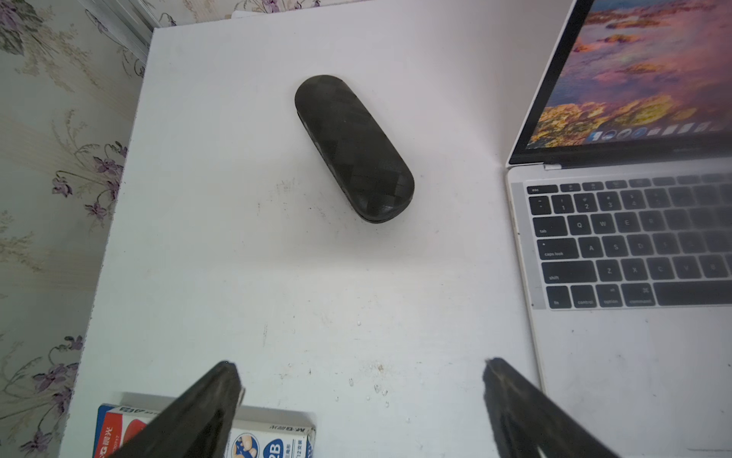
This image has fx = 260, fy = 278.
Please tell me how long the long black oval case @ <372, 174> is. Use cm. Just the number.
16.0
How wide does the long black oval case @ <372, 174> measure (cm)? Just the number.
5.9
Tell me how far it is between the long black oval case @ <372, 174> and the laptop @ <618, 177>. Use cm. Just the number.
21.8
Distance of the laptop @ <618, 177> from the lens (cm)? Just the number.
22.7
